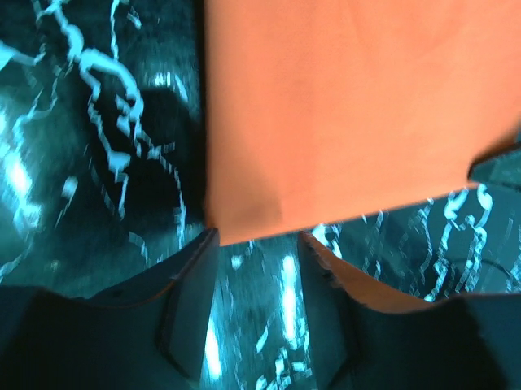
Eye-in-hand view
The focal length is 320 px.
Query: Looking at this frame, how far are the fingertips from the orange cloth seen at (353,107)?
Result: About 8.5 centimetres.
